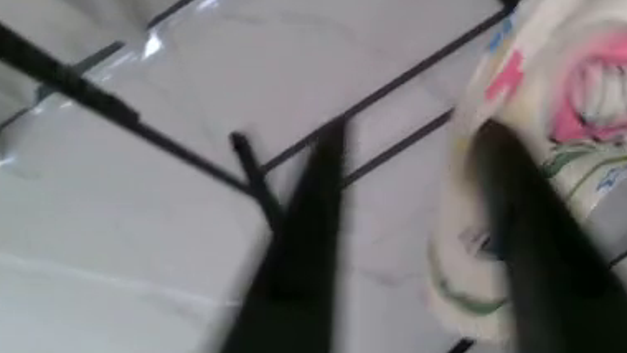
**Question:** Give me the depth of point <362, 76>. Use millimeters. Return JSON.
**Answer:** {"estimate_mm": 1281}

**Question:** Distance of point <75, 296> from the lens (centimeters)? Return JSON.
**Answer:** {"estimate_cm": 140.0}

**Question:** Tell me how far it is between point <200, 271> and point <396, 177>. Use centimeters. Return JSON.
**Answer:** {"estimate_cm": 50.4}

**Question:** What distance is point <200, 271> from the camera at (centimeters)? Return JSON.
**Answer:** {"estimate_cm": 127.8}

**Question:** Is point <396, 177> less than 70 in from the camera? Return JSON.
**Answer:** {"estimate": true}

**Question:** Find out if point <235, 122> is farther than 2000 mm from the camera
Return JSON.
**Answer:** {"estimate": false}

